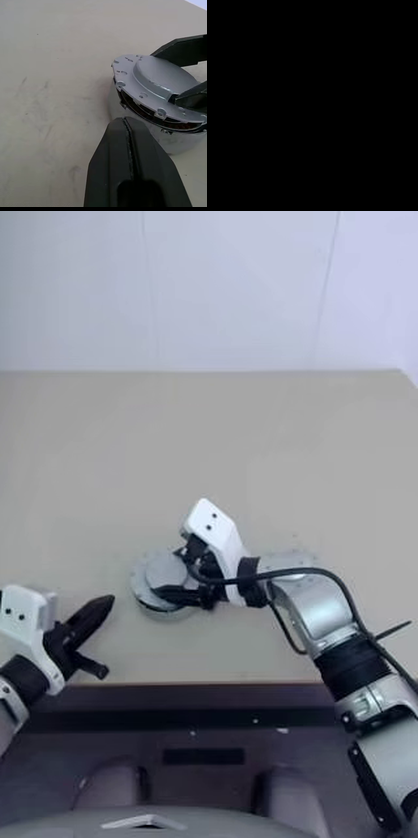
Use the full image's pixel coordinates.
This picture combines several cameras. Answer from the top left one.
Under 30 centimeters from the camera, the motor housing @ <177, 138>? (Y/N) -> Y.
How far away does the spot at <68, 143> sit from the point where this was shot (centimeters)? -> 14.3 centimeters.
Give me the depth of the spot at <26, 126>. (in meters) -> 0.145 meters.
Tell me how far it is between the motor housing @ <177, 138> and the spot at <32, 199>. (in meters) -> 0.105 meters.
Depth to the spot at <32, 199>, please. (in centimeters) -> 10.9 centimeters.
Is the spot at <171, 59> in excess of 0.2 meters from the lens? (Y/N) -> N.
